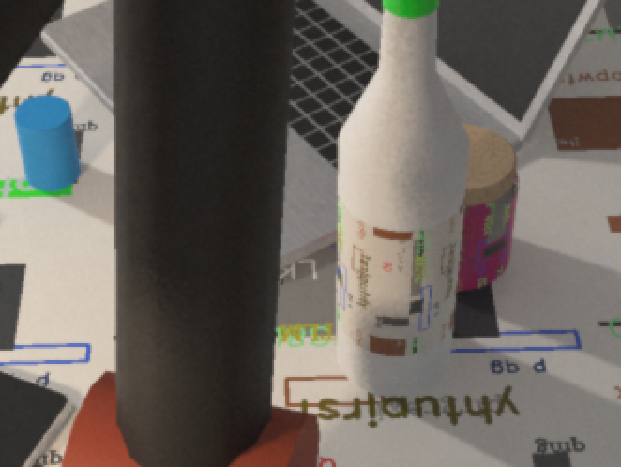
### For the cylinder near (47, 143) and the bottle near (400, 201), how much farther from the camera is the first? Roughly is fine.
0.24 m

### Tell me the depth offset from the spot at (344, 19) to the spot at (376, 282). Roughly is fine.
-0.35 m

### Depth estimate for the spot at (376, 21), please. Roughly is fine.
1.24 m

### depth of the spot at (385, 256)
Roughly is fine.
0.87 m

